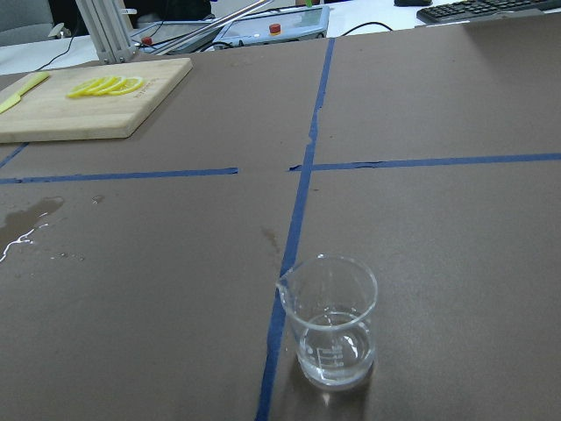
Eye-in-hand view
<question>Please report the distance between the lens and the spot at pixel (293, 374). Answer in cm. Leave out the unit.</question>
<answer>23.6</answer>
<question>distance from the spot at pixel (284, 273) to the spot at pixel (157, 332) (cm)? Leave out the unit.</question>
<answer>9.7</answer>
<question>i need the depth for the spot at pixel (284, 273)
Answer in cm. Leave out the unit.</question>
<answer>29.8</answer>
